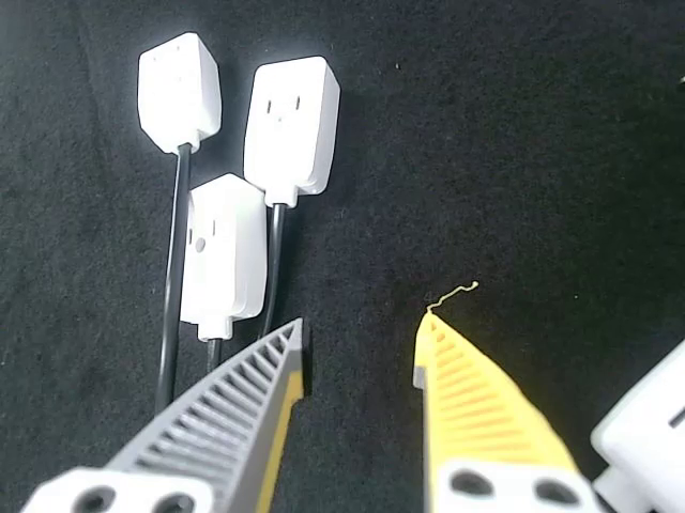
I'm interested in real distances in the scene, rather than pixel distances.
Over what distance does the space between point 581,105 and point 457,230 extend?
0.058m

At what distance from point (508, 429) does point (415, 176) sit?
107 millimetres

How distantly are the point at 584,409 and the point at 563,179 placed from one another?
0.231 feet

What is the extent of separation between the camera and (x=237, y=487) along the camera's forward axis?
0.243 feet

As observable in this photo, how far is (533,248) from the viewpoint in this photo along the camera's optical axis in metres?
0.153

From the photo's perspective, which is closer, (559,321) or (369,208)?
(559,321)

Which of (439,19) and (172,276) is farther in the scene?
(439,19)

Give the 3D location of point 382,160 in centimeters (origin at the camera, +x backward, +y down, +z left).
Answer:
(-17.9, -3.2, -1.9)

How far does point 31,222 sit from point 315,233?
0.454ft

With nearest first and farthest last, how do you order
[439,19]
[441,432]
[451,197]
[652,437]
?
[441,432]
[652,437]
[451,197]
[439,19]

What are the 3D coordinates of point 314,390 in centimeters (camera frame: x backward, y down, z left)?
(-16.0, 4.6, 0.6)

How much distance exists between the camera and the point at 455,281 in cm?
15.7

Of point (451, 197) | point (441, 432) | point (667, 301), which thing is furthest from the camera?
point (451, 197)

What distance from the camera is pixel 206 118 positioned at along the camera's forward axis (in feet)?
0.627

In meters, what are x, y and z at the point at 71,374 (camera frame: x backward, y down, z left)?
(-0.192, 0.049, 0.102)

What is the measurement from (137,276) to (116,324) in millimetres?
20

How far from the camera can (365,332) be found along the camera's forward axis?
0.161 metres

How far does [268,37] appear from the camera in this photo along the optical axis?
8.44 inches

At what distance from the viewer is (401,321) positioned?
159 millimetres

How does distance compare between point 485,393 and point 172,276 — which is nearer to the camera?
point 485,393

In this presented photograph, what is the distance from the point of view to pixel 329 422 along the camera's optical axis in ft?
0.512

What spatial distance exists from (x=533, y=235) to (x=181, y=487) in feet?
0.413

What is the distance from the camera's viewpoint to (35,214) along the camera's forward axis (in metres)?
0.224
